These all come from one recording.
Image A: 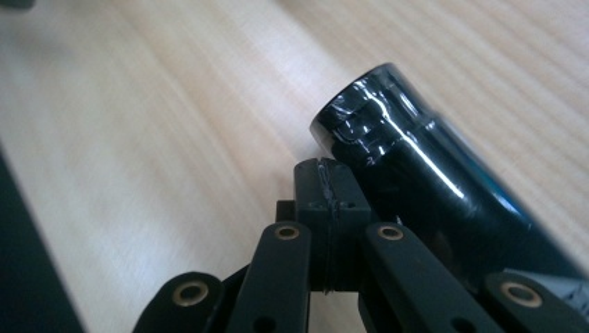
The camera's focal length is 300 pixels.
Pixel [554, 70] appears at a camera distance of thirteen centimetres.
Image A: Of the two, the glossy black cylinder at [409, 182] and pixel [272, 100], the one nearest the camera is the glossy black cylinder at [409, 182].
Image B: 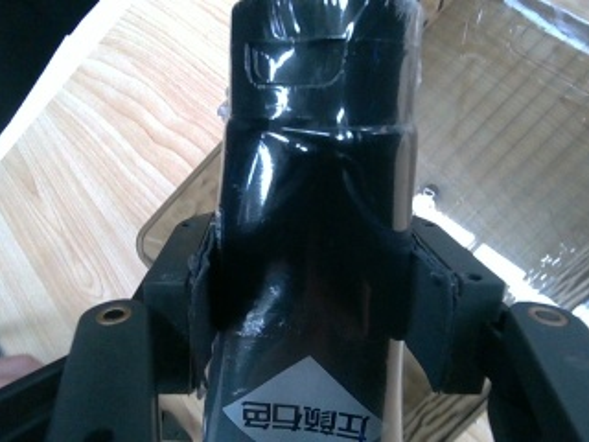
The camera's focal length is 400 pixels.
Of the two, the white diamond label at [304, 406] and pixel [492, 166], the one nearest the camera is the white diamond label at [304, 406].
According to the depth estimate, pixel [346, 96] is seven centimetres from the camera.
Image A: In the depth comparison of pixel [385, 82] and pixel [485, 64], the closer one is pixel [385, 82].
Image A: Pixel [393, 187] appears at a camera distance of eight centimetres.
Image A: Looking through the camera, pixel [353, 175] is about nine centimetres away.
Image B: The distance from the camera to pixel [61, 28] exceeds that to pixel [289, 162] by eighty-eight centimetres.
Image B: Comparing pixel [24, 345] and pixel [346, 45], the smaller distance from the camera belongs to pixel [346, 45].
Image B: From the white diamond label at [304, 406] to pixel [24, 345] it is thirty-one centimetres.
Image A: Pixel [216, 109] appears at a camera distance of fourteen centimetres.
